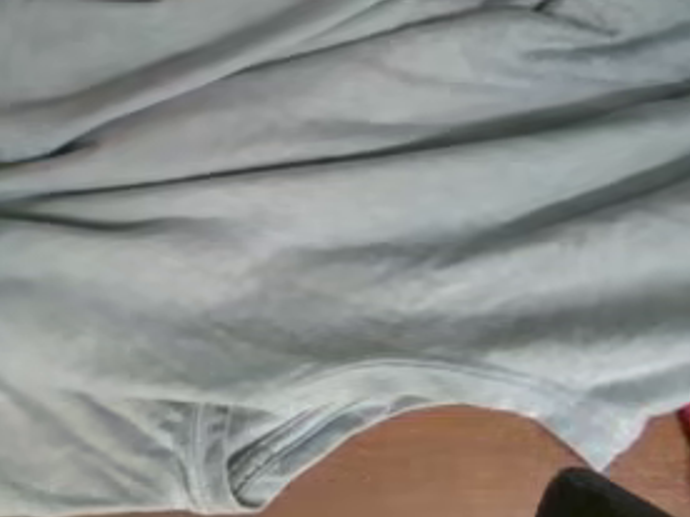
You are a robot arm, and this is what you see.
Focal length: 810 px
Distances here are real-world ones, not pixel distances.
Measured point to point, the spot at x=521, y=435 and the spot at x=8, y=305 are 0.236 metres apart.
Measured point to point, the spot at x=203, y=131 and the spot at x=231, y=465 are 0.153 metres apart.
Along the camera's viewing axis, the spot at x=283, y=96 is 0.385 metres out.
The camera sees the spot at x=521, y=435 at a depth of 0.384 metres.
The spot at x=533, y=196 appears at a camera distance of 0.401 metres.
The spot at x=141, y=233 appears at a camera distance of 0.364 metres.
